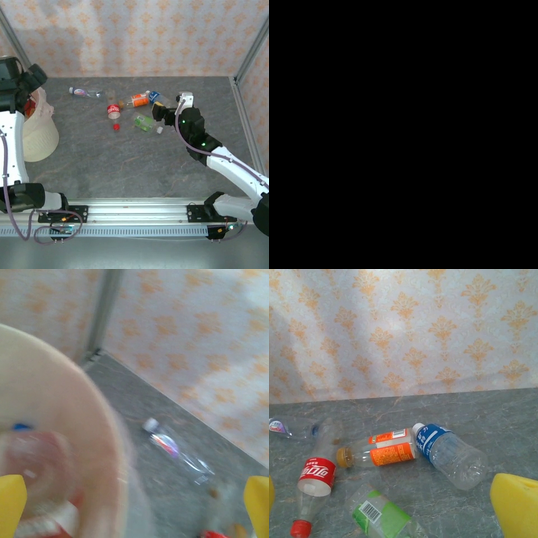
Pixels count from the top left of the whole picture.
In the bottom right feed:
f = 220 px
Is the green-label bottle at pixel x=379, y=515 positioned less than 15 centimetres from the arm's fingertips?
No
